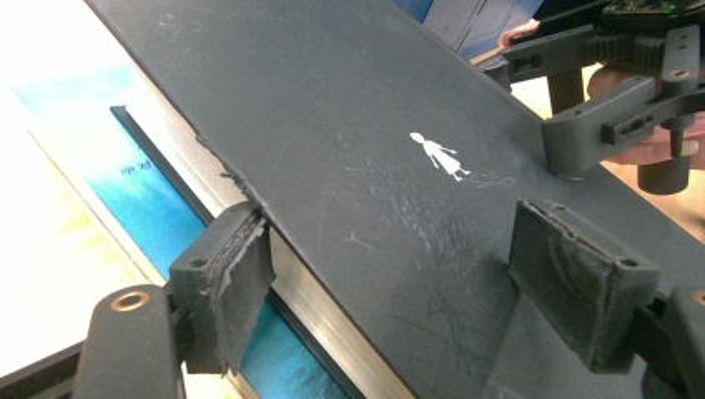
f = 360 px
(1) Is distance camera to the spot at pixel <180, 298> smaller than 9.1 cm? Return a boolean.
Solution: True
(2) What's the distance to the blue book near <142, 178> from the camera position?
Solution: 12.7 cm
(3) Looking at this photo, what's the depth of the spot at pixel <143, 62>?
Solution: 10.2 cm
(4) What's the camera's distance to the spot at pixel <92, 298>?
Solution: 13.2 cm
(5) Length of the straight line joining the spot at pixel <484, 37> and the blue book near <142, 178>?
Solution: 31.3 cm
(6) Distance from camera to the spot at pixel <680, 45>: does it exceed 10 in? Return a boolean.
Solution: False
